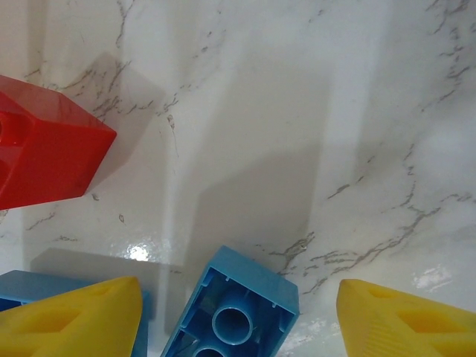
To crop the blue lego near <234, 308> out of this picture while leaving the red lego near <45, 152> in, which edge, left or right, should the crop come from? Right.
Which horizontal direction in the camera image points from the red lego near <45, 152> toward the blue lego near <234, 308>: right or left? Right.
